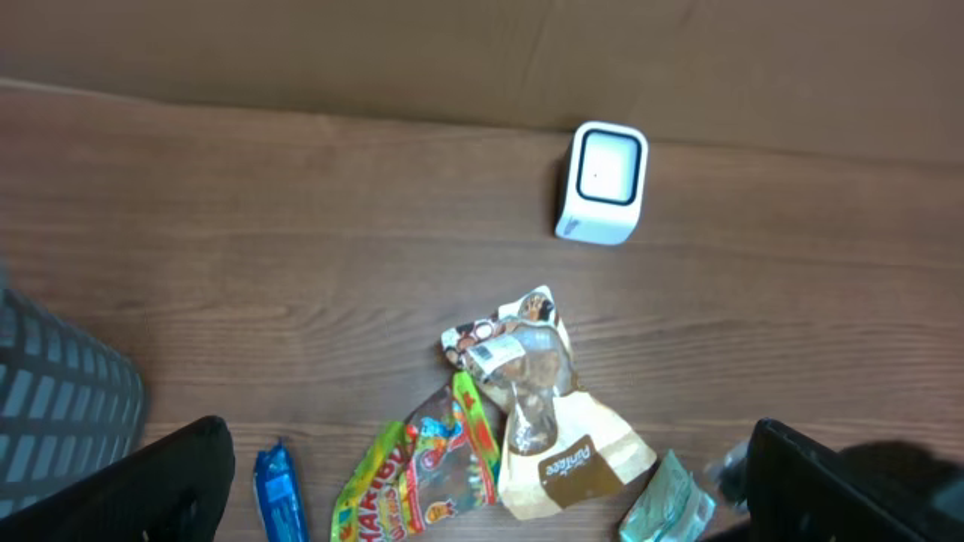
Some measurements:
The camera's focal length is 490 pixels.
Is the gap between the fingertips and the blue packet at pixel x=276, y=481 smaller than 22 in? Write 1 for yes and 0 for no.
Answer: 1
